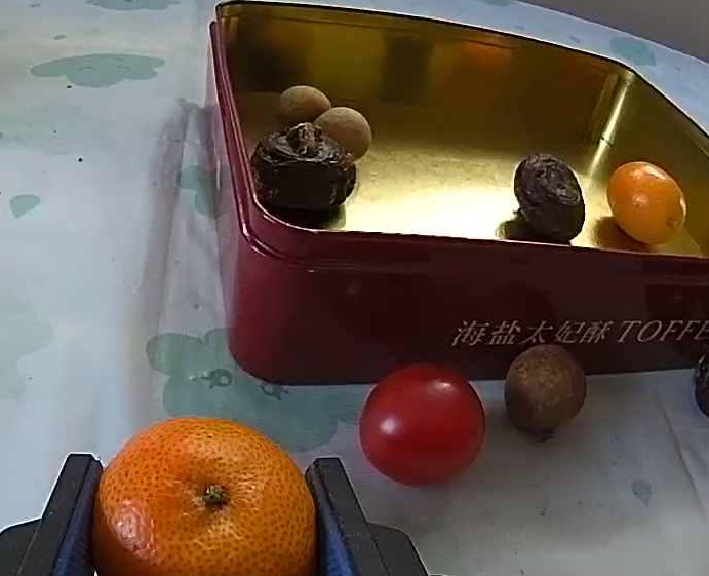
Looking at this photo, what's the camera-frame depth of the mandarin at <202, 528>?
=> The depth is 3.6 in.
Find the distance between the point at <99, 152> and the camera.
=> It's 9.4 in away.
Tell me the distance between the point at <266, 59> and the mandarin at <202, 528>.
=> approx 9.6 in
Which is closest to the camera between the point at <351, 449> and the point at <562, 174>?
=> That would be the point at <351, 449>.
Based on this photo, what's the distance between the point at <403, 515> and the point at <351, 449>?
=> ~0.9 in
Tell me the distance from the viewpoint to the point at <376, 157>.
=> Looks like 10.9 in.
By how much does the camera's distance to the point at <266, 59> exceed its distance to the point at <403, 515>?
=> I'd say 5.3 in.
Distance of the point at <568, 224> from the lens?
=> Around 9.9 in.
